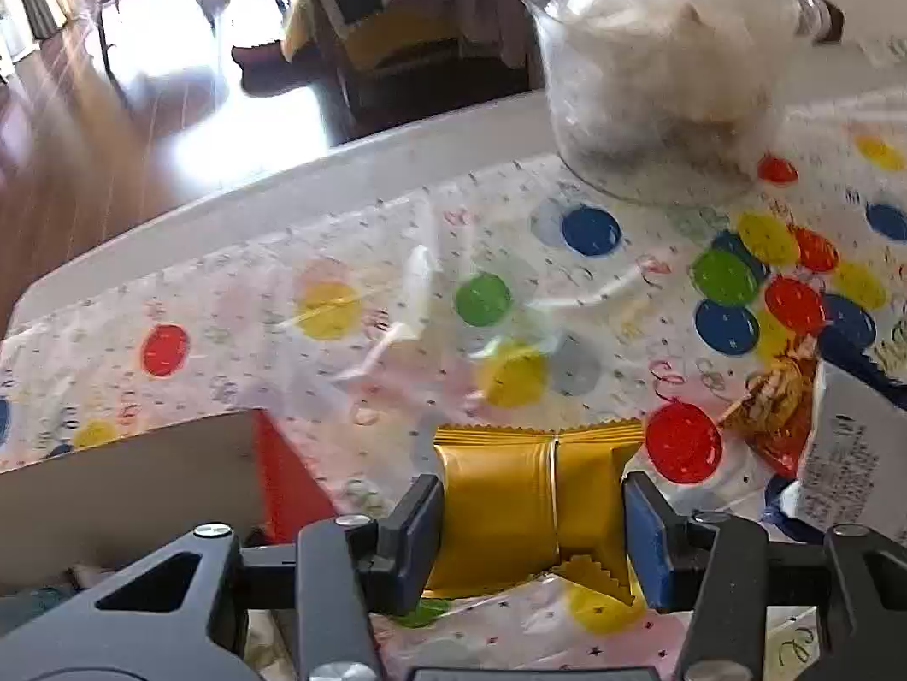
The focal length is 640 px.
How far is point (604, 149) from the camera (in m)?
0.478
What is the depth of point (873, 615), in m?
0.068
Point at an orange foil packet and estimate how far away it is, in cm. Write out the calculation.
Pixel: (531, 501)
Edges: (532, 577), (536, 430)
Apparent span = √((536 − 532)² + (577 − 430)²) = 147 px
Physical span ≈ 3.7 cm
Depth = focal length × physical span / apparent span = 640 × 3.7 / 147 = 16.1 cm
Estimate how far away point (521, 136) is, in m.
0.539
